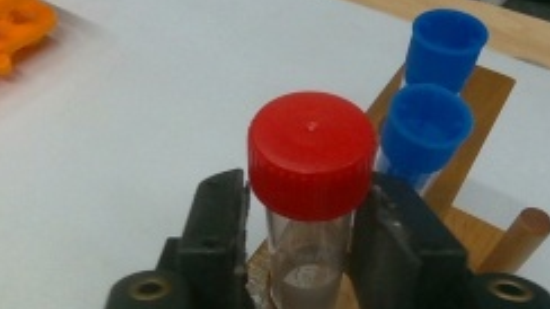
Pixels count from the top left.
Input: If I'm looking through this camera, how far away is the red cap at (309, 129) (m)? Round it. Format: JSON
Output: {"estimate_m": 0.07}
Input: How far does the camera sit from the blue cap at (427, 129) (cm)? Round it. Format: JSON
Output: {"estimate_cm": 10}
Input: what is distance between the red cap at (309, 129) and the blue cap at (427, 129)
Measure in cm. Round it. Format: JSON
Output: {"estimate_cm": 4}
